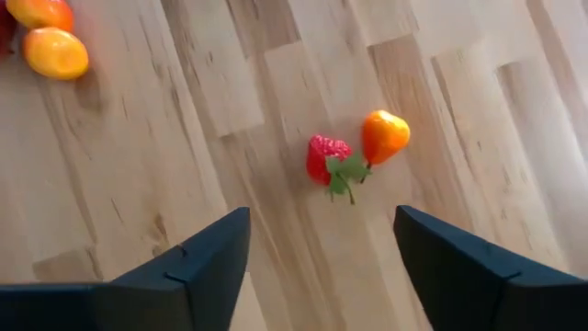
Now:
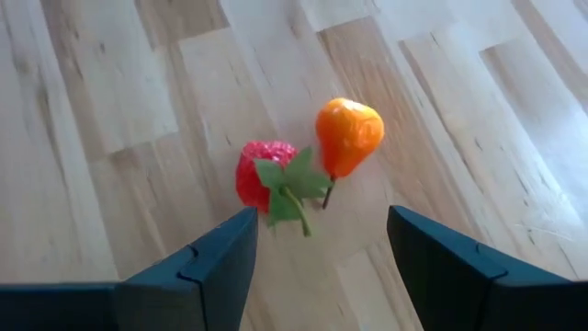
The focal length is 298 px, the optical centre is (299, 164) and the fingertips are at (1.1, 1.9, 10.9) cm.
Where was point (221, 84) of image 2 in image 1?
[294, 87]
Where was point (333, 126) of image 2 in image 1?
[374, 131]
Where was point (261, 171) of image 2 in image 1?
[328, 164]
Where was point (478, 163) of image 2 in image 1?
[476, 159]
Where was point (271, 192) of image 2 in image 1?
[332, 176]
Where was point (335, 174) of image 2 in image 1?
[372, 162]
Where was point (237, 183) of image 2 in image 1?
[307, 166]
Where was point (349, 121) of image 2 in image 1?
[386, 130]
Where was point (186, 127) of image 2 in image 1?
[270, 119]
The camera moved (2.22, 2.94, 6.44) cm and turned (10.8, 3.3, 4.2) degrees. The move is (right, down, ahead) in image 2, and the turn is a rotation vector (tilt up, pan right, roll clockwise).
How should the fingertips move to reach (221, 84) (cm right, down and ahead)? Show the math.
Same point in image 1: (294, 87)
Lens distortion: small
Without the rotation = (294, 87) rotated by (-10.8, -3.3, -4.2) degrees = (274, 146)
Disparity in y = 146 - 84 = 62 px
Pixels from centre = 146 - 164 = -18 px
Depth = (focal length * move down - pixels from centre * move ahead) / disparity = (298 * 2.94 - (-18) * 6.44) / 62 = (876.12 - (-115.92)) / 62 = 992.04 / 62 = 16.0 cm
Right of the camera = (x - centre x) * depth / focal length = (221 - 299) * 16.0 / 298 = -4.2 cm
Down from the camera = (y - centre y) * depth / focal length = (84 - 164) * 16.0 / 298 = -4.3 cm
Offset = (right, down, depth) - fingertips = (-4.2, -4.3, 16.0) - (1.1, 1.9, 10.9) = (-5.3, -6.2, 5.1) cm
Would closing now pinch that exact spot? no
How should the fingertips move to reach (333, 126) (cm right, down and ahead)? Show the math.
Same point in image 1: (374, 131)
Lens distortion: small
Without the rotation = (374, 131) rotated by (-10.8, -3.3, -4.2) degrees = (355, 183)
Disparity in y = 183 - 126 = 57 px
Pixels from centre = 183 - 164 = 19 px
Depth = (focal length * move down - pixels from centre * move ahead) / disparity = (298 * 2.94 - 19 * 6.44) / 57 = (876.12 - 122.36) / 57 = 753.76 / 57 = 13.2 cm
Right of the camera = (x - centre x) * depth / focal length = (333 - 299) * 13.2 / 298 = 1.5 cm
Down from the camera = (y - centre y) * depth / focal length = (126 - 164) * 13.2 / 298 = -1.7 cm
Offset = (right, down, depth) - fingertips = (1.5, -1.7, 13.2) - (1.1, 1.9, 10.9) = (0.4, -3.6, 2.3) cm
Would closing now pinch that exact spot? no
